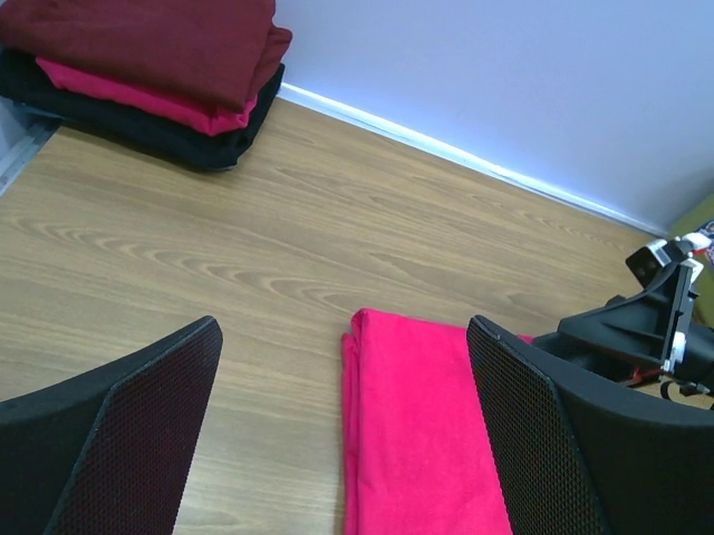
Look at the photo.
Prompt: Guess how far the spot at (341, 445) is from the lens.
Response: 37.7 cm

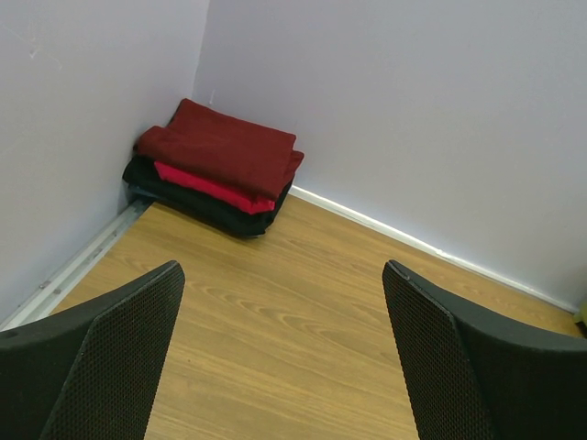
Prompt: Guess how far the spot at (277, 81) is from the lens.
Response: 66.3 cm

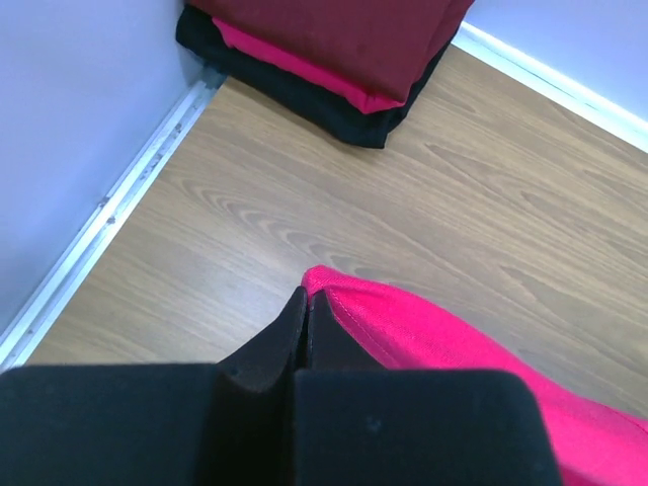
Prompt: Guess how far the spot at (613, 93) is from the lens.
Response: 48.1 cm

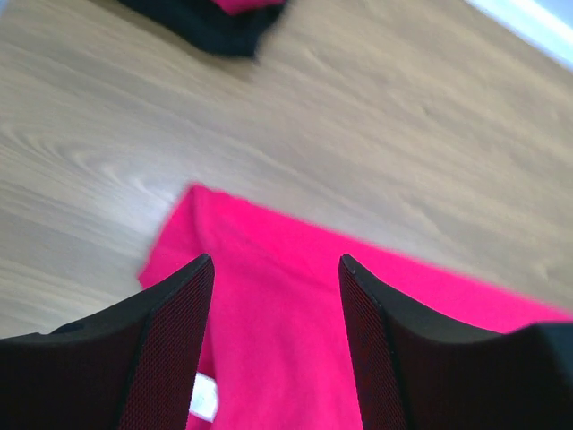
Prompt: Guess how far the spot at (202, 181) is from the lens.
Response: 28.7 cm

